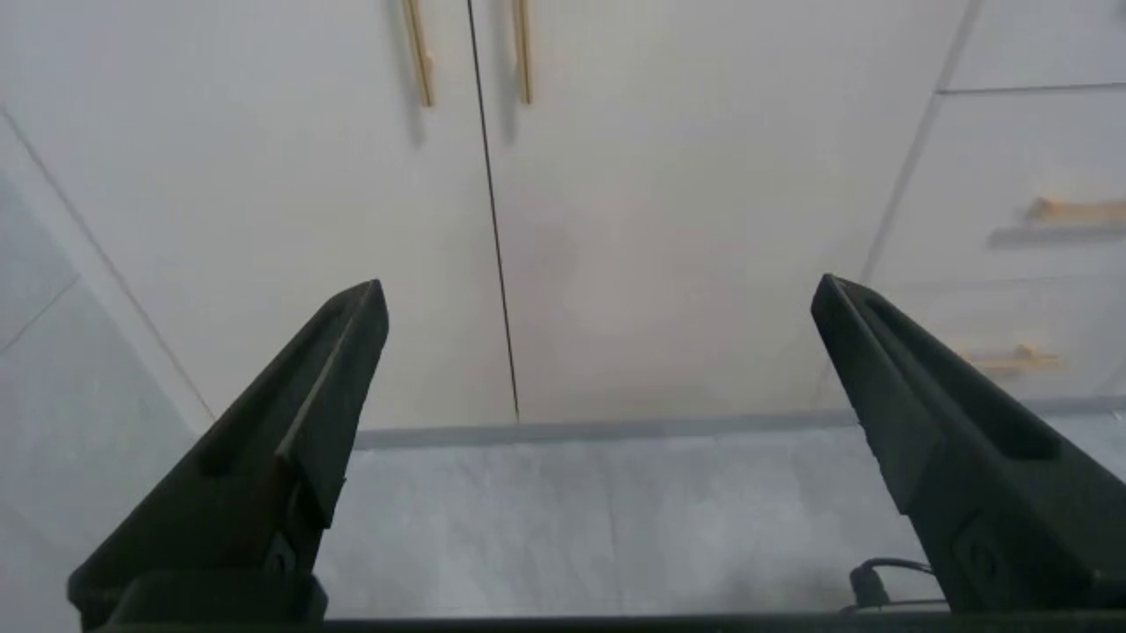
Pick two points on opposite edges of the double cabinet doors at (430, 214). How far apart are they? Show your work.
Physical size ~ 78.0 cm
Edges: (78, 214), (882, 214)
Apparent size = 882 - 78 = 804 px
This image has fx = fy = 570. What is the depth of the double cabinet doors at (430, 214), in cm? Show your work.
Distance from the camera = focal length * physical size / apparent size = 570 * 78.0 / 804 = 55.3 cm
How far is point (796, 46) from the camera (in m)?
0.46
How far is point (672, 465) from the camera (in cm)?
87.3
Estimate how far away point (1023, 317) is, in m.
0.71
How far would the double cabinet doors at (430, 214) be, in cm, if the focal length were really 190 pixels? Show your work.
Distance from the camera = focal length * physical size / apparent size = 190 * 78.0 / 804 = 18.4 cm
